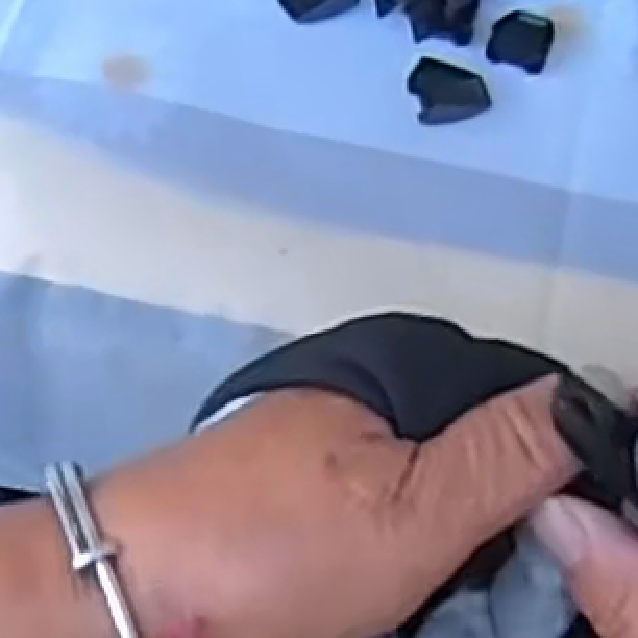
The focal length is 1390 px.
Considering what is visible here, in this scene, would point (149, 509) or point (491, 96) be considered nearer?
point (149, 509)

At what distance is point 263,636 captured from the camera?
26.4 cm

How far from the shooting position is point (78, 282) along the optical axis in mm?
399

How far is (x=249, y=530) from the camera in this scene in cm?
26.6

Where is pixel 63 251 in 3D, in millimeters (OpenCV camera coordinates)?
(-74, -20, 400)

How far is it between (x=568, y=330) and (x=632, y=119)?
0.237 feet

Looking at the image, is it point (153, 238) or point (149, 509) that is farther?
point (153, 238)

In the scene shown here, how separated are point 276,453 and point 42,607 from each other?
52 millimetres

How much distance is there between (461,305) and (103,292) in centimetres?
10.3

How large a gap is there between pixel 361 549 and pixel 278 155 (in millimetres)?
173

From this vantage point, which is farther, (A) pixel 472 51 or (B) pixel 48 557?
(A) pixel 472 51

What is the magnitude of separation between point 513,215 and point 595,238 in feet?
0.078

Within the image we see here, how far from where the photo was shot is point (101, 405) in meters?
0.409

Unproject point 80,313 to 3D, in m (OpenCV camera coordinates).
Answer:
(-0.070, -0.001, 0.402)

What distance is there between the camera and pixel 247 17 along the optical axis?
432mm

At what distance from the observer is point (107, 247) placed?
0.400 m

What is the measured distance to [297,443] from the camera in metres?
0.272

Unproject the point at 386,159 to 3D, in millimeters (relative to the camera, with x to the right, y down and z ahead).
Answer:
(20, -47, 411)

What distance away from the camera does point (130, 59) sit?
1.387 feet

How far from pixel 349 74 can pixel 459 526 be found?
19.0 centimetres

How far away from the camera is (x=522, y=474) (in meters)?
0.278
